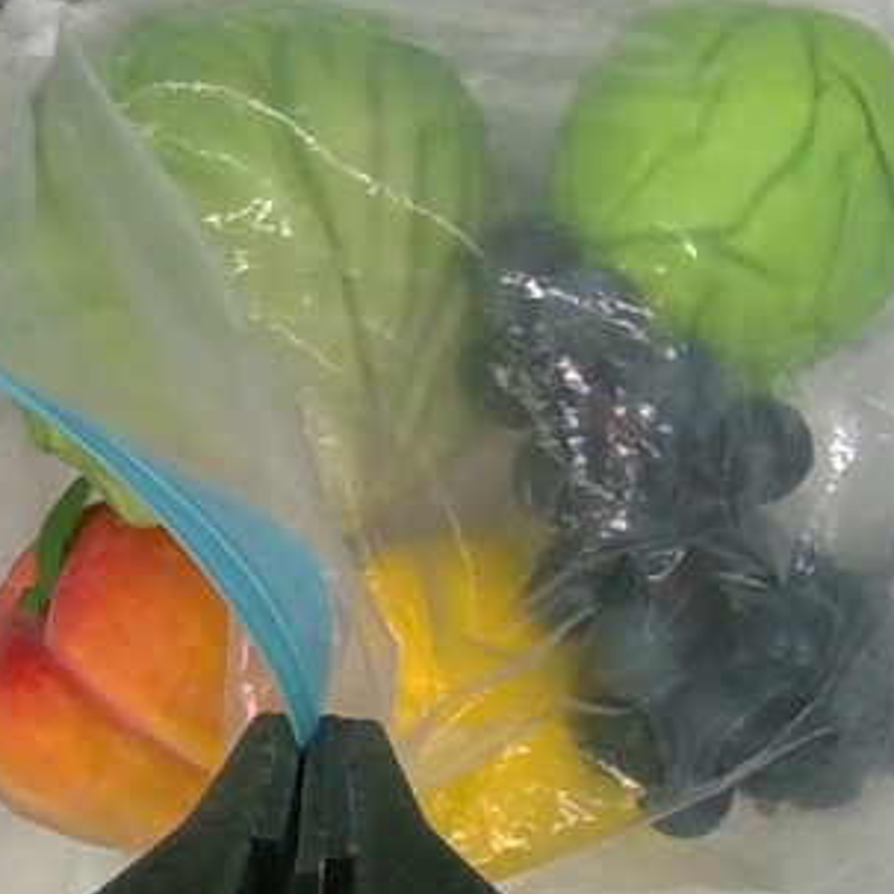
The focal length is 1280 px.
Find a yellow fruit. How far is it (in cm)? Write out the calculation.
Location: (517, 798)
Opposite edges: (415, 547), (553, 857)
Apparent size = sqrt((553 - 415)**2 + (857 - 547)**2) = 339 px
Physical size ~ 6.2 cm
Depth = focal length * physical size / apparent size = 1280 * 6.2 / 339 = 23.4 cm
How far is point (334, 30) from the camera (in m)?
0.222
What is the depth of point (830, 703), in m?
0.228
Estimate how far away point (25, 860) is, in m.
0.330
